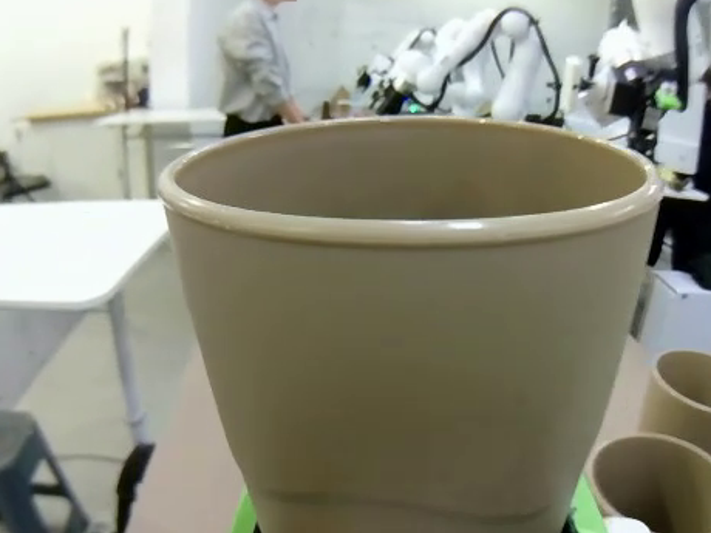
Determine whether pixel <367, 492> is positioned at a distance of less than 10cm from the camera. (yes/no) yes
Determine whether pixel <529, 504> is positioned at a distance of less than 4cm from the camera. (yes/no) no
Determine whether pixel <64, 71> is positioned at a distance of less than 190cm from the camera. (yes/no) no
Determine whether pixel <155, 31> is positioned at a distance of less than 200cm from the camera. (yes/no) no
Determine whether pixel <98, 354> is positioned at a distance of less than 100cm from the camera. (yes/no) no
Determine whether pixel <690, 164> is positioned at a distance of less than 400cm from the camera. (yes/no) yes
